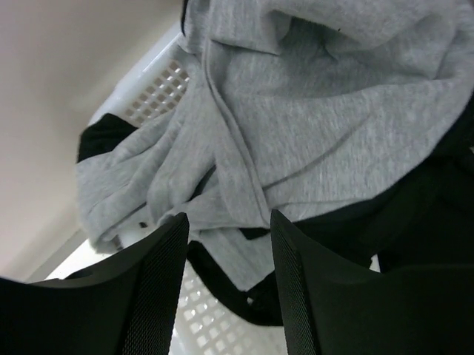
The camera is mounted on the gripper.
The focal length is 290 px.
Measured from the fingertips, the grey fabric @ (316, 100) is 0.088m away.
